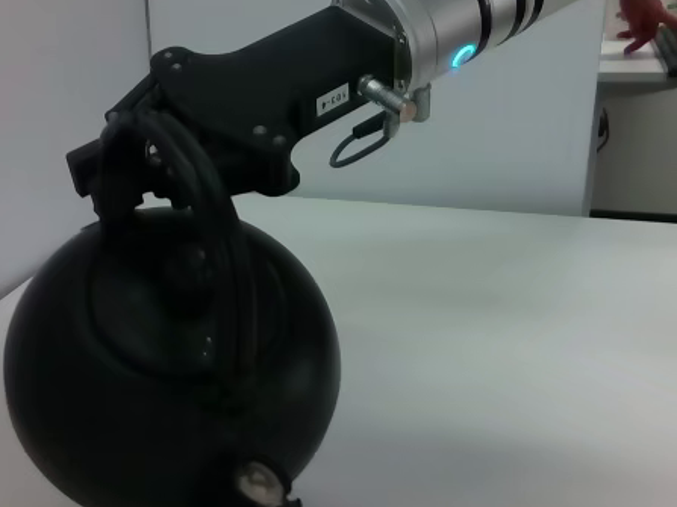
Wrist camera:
Please report the distance between the lens and the pot seen at (171, 388).
The estimated depth of the pot seen at (171, 388) from the camera is 32.3 centimeters.

how far away is the handle seen at (212, 195) from the camera in this shot
In this image, the depth of the handle seen at (212, 195) is roughly 31.1 centimeters.

Find out if pixel (194, 21) is farther than 50 centimeters from the camera
(yes/no)
Yes

Which one is deeper in the image, pixel (656, 141) or pixel (117, 285)?
Between pixel (117, 285) and pixel (656, 141), the one lying at greater depth is pixel (656, 141).

Compute the depth of pixel (396, 486) in camera coordinates.
Relative to the camera, pixel (396, 486) sits at a depth of 46.0 centimeters.

How far into the scene is pixel (658, 203), counting from the camera?
The z-distance from the camera to pixel (658, 203) is 230.3 centimeters.

Camera-to-pixel (450, 152) range?
The estimated depth of pixel (450, 152) from the camera is 83.6 centimeters.

For this image, determine the depth of pixel (18, 64).
The distance between the camera and pixel (18, 64) comes out to 65.8 centimeters.

